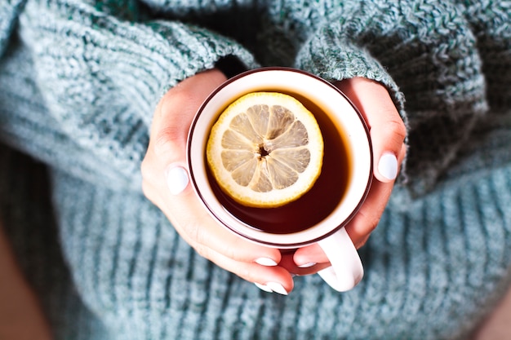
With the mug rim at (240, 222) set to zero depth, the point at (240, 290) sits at 14 cm.
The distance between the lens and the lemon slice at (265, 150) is 39 cm.
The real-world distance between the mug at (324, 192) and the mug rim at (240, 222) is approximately 5 cm.
